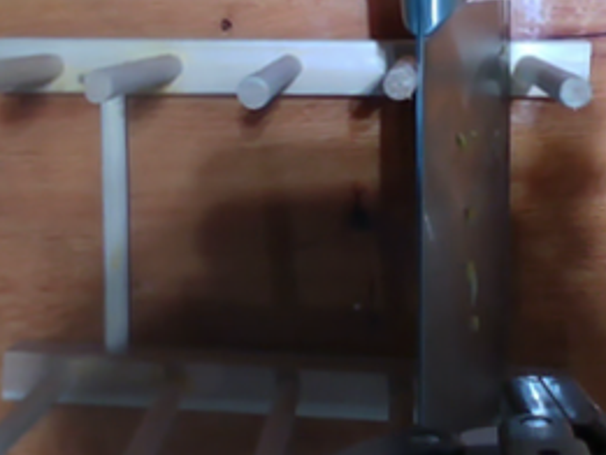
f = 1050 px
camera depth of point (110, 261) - 40 centimetres
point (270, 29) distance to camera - 38 centimetres
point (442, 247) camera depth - 31 centimetres
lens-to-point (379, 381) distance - 38 centimetres
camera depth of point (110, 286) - 40 centimetres
